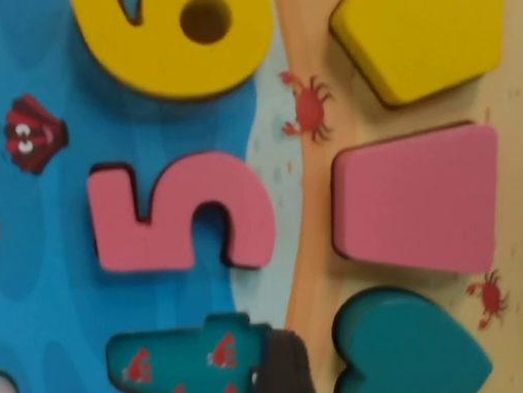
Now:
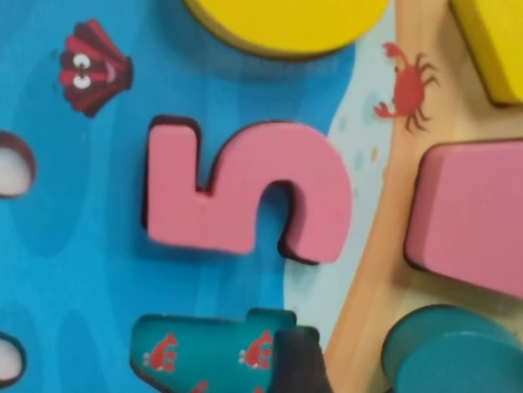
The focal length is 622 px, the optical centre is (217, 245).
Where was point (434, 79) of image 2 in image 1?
[329, 96]
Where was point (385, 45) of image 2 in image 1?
[280, 74]
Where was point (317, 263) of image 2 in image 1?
[256, 267]
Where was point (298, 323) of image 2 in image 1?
[252, 322]
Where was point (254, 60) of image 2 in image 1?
[170, 104]
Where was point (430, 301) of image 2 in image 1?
[366, 285]
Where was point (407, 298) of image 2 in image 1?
[345, 285]
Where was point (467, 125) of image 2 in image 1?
[366, 129]
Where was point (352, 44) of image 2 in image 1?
[251, 79]
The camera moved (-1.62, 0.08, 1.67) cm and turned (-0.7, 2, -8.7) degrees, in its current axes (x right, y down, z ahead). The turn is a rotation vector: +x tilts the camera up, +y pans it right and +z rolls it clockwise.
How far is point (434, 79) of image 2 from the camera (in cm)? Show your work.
Same point in image 1: (329, 96)
Lens distortion: small
Without the rotation = (329, 96) rotated by (0.7, -2, 8.7) degrees = (329, 106)
Shift in x = 329 - 434 = -105 px
Pixels from centre = 329 - 217 = 112 px
Depth = (focal length × move right - pixels from centre × move ahead) / shift = (622 × (-1.62) - 112 × 1.67) / (-105) = (-1007.64 - 187.04) / (-105) = -1194.68 / (-105) = 11.4 cm
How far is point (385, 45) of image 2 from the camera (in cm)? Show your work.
Same point in image 1: (280, 74)
Lens distortion: small
Without the rotation = (280, 74) rotated by (0.7, -2, 8.7) degrees = (284, 76)
Shift in x = 284 - 385 = -101 px
Pixels from centre = 284 - 217 = 67 px
Depth = (focal length × move right - pixels from centre × move ahead) / shift = (622 × (-1.62) - 67 × 1.67) / (-101) = (-1007.64 - 111.89) / (-101) = -1119.53 / (-101) = 11.1 cm
